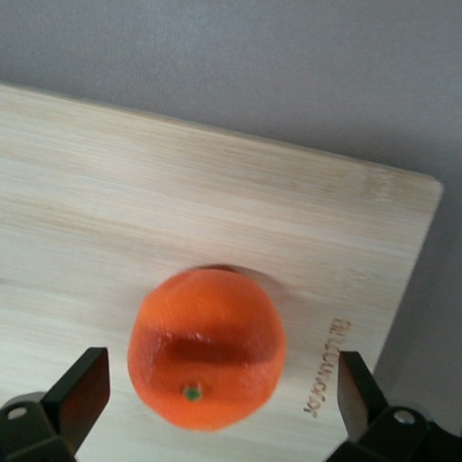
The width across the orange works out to 71 millimetres.
